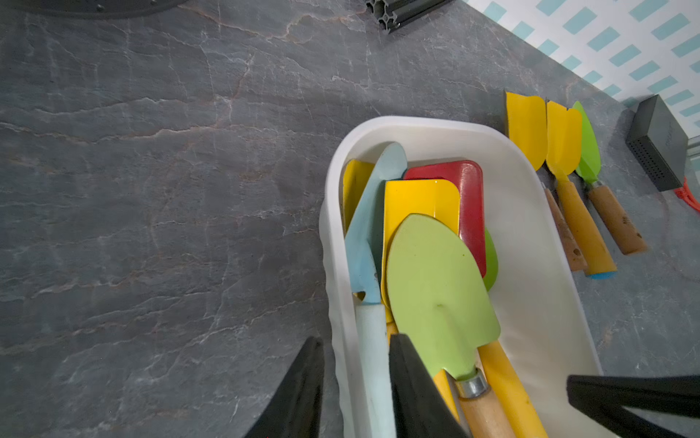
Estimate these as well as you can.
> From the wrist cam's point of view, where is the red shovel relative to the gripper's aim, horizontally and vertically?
right by 3 inches, up by 1 inch
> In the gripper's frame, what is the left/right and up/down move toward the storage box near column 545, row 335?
right by 6 inches, down by 3 inches
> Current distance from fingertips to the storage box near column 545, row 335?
7 inches
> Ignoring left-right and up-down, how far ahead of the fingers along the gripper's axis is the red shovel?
5 inches
